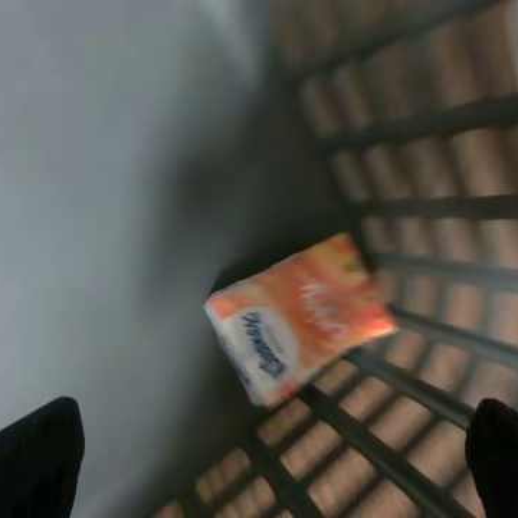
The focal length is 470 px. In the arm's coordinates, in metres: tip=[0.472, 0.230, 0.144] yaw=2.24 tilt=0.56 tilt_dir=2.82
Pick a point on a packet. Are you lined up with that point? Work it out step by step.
Packet: pixel (302, 311)
Where the gripper would land: (140, 298)
Offset right in the image: about 0.061 m
Offset up in the image: about -0.005 m
Image right, in the arm's axes = (cos(yaw), sin(yaw)) = (cos(2.24), sin(2.24)) = (-0.620, 0.784)
Image up, in the arm's axes = (-sin(yaw), cos(yaw)) = (-0.784, -0.620)
Move = offset right * image right + offset up * image up = 0.061 * (-0.620, 0.784) + (-0.005) * (-0.784, -0.620) = (-0.034, 0.051) m
New position = tip + move = (0.472, 0.230) + (-0.034, 0.051) = (0.438, 0.281) m
Distance to move = sqrt((-0.034)^2 + 0.051^2) = 0.061 m
Lined up (within 0.02 m)? 0.061 >= 0.02, so no
